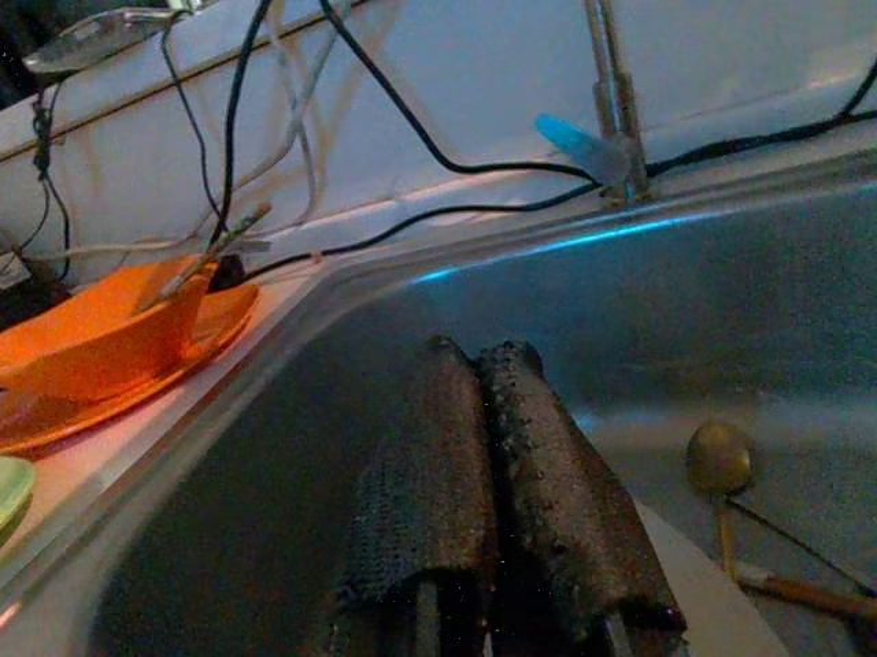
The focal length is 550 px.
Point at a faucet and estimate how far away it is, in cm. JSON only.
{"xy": [613, 88], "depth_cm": 35.9}
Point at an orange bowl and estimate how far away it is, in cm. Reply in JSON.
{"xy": [92, 348], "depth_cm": 32.5}
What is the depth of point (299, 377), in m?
0.361
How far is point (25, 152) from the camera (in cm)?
56.6
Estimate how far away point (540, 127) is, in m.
0.357
